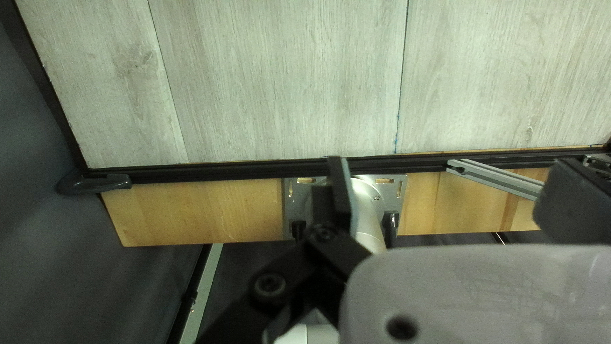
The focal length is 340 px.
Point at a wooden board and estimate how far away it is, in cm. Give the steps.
Location: (283, 66)
Opposite edges: (170, 80), (400, 80)
Size in pixels = 400 - 170 = 230 px
True size ≈ 30.4 cm
Depth = focal length * true size / size in pixels = 340 * 30.4 / 230 = 44.9 cm
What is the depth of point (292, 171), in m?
0.510
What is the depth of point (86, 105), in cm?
47.4
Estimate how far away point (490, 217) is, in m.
0.558
